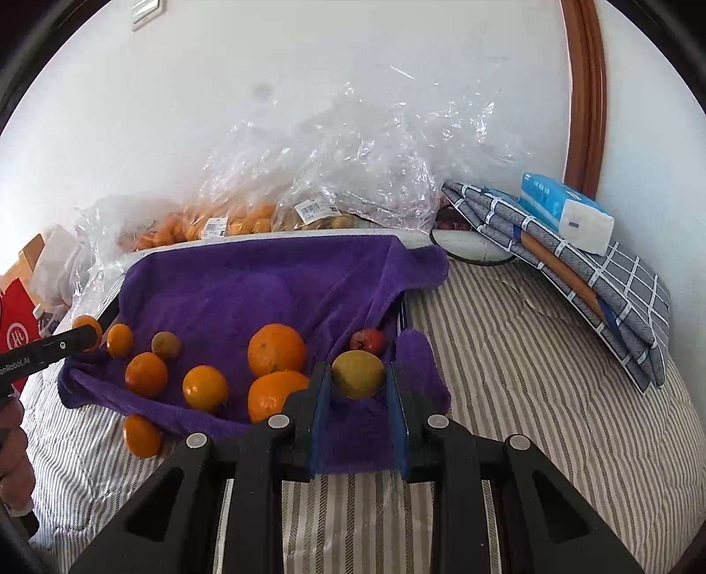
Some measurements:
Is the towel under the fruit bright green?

No, it's purple.

Guess how far the striped bedding at pixel (529, 397) is from the lens.

162 millimetres.

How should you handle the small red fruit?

Close your jaws on it gently so you don't bruise it.

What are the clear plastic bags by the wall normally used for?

Holding and carrying things like fruit.

